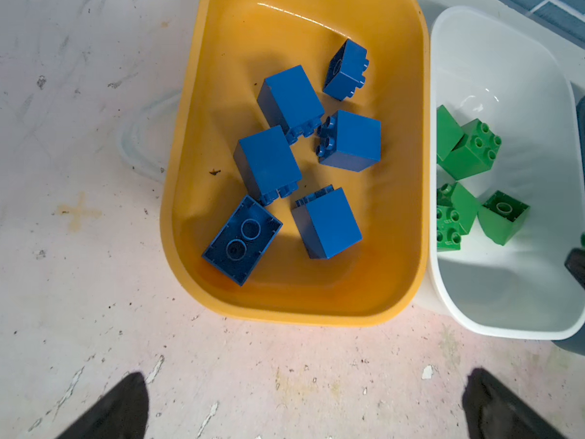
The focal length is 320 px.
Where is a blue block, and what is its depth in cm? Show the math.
Pixel: (237, 247)
Edge pixels: (223, 226), (263, 254)
Size in the image = √((263 − 223)² + (254 − 226)²) = 49 px
Real size ≈ 3.2 cm
Depth = focal length × real size / size in the image = 320 × 3.2 / 49 = 20.9 cm
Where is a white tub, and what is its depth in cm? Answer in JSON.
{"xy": [507, 292], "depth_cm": 30.5}
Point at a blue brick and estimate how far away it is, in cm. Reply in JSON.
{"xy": [270, 171], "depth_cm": 21.9}
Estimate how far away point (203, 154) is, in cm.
23.8
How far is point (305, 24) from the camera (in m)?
0.286
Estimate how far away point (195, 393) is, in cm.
21.3
